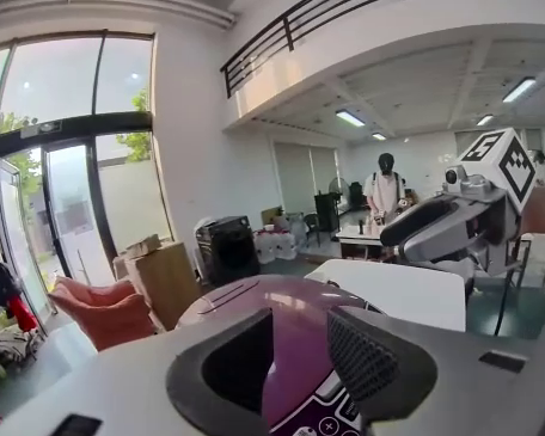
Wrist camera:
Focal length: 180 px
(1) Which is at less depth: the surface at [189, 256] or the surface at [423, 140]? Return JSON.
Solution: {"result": "surface at [189, 256]"}
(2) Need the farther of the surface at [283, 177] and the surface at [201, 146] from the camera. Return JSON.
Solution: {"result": "surface at [283, 177]"}
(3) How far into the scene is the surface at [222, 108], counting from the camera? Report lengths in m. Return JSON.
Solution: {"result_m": 2.99}
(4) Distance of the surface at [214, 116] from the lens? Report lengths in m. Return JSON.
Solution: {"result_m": 3.00}
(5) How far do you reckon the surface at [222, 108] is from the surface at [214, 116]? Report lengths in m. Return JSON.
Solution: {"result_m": 0.22}
